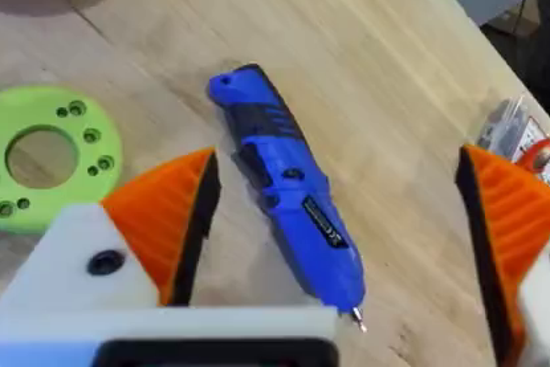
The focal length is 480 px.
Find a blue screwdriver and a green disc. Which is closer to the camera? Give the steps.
Blue screwdriver: pixel (277, 162), depth ≈ 35.0 cm
Green disc: pixel (17, 208), depth ≈ 27.3 cm
Depths: 27.3 < 35.0
Answer: green disc
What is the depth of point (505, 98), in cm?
57.3
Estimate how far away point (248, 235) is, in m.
0.367
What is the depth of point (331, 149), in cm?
42.3
